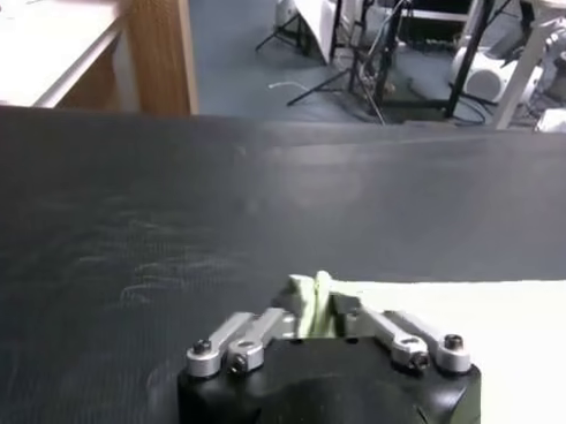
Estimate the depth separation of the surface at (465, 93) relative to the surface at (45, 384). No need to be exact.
235 centimeters.
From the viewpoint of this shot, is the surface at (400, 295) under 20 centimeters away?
No.
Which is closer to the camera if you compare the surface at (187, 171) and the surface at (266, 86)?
The surface at (187, 171).
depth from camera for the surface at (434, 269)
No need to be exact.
25 centimeters.
